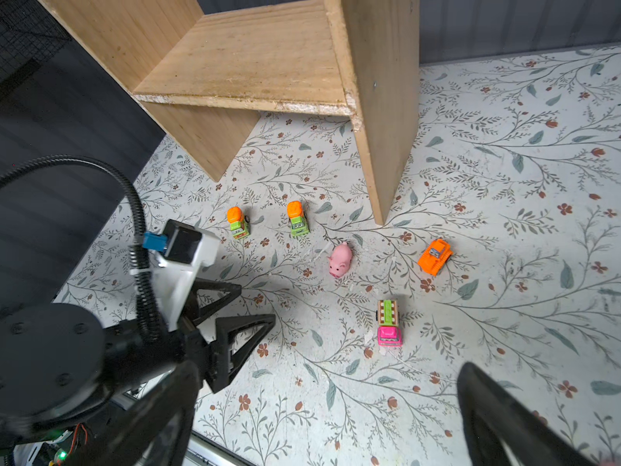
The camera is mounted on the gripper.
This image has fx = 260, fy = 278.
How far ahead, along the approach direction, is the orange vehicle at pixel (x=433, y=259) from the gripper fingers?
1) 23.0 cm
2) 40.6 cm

1

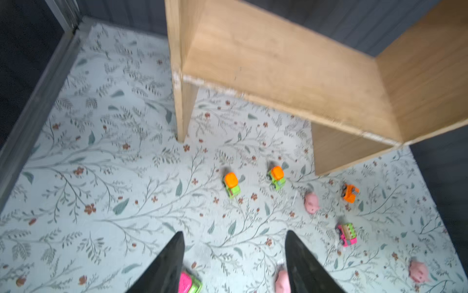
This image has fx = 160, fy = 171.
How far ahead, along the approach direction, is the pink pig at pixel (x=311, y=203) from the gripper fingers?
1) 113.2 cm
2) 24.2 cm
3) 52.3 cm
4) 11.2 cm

2

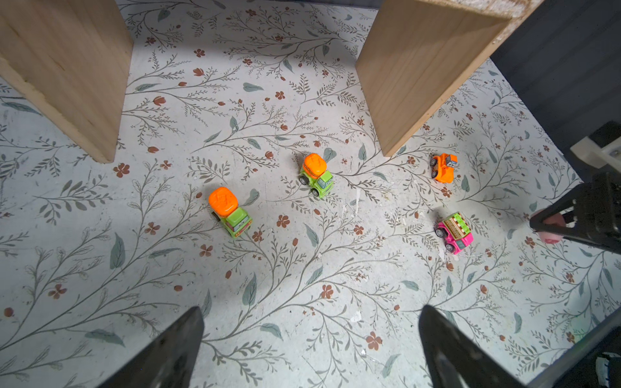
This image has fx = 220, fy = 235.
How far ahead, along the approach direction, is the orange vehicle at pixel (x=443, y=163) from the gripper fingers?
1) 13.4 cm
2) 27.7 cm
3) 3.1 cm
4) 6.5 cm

2

